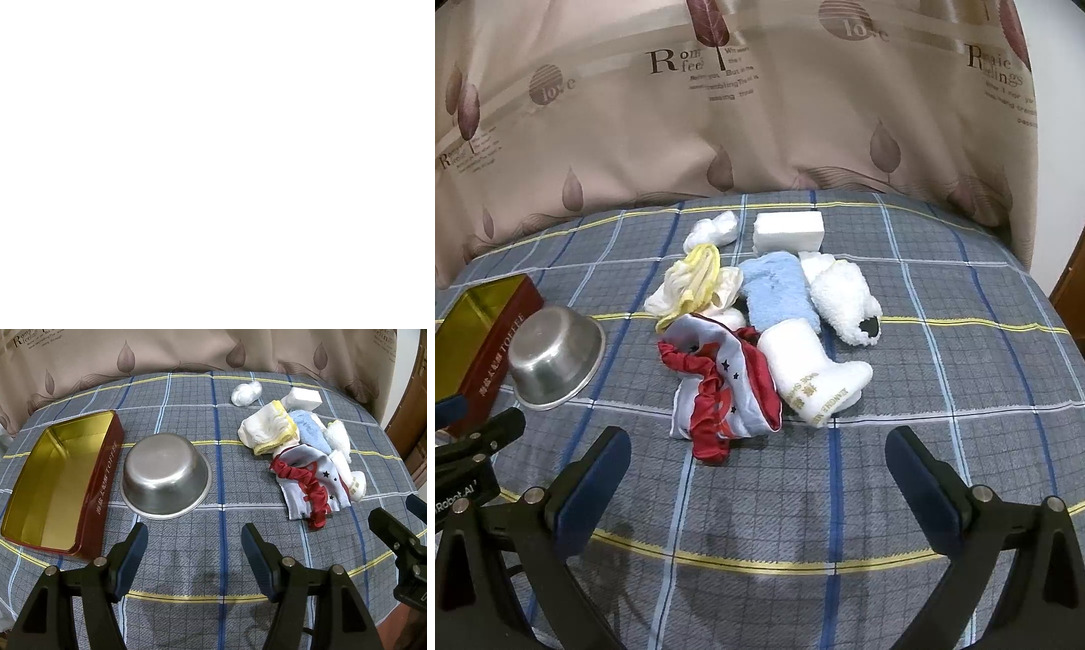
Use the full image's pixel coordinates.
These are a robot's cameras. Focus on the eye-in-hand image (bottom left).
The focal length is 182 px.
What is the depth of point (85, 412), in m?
0.363
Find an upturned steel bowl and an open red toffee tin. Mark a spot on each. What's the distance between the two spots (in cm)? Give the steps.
Upturned steel bowl: pixel (166, 476), depth: about 19.9 cm
Open red toffee tin: pixel (58, 479), depth: about 25.5 cm
Difference across the image: about 20.8 cm
Depth difference = 25.5 - 19.9 = 5.6 cm
Total distance = sqrt(difference across the image^2 + depth difference^2) = sqrt(20.8^2 + 5.6^2) = 21.5 cm
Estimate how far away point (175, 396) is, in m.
0.367
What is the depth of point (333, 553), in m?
0.162
